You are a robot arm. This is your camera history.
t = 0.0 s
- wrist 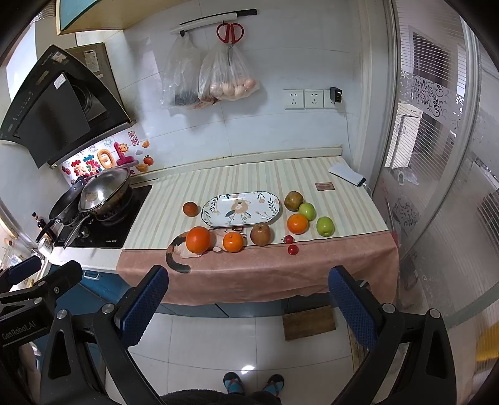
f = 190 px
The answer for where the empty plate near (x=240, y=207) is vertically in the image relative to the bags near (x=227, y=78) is down.
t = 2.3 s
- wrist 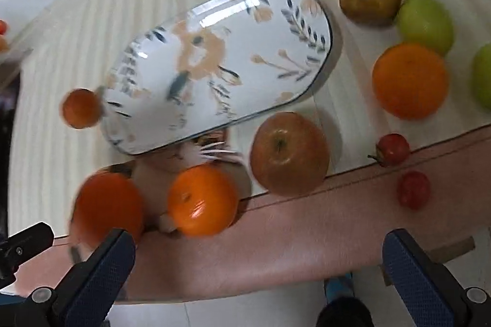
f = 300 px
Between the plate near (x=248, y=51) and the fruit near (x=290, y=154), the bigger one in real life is the plate.
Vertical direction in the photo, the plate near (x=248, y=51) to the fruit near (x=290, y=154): down.
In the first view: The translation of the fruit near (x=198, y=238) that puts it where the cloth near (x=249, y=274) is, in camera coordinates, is 0.150 m right, 0.099 m down and 0.023 m back.
